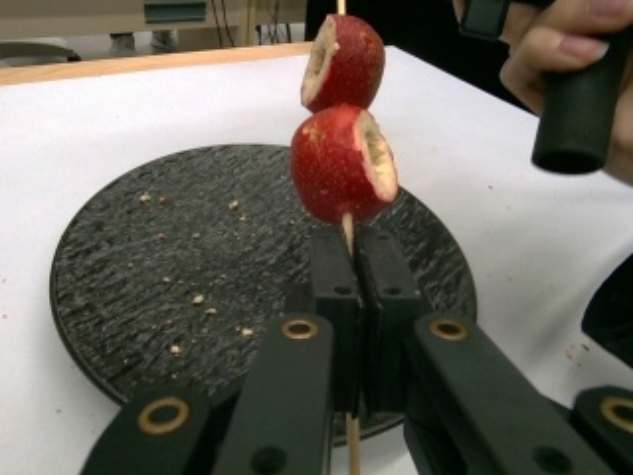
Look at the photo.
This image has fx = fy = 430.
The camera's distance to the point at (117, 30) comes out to 132.1 cm.
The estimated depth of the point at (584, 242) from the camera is 31.0 cm.
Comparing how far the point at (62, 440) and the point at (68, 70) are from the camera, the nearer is the point at (62, 440).
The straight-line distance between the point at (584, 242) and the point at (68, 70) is 48.8 cm.
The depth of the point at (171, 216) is 24.2 cm.
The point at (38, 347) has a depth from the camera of 18.3 cm.
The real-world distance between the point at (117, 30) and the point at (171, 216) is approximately 136.4 cm.
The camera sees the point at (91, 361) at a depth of 15.8 cm.
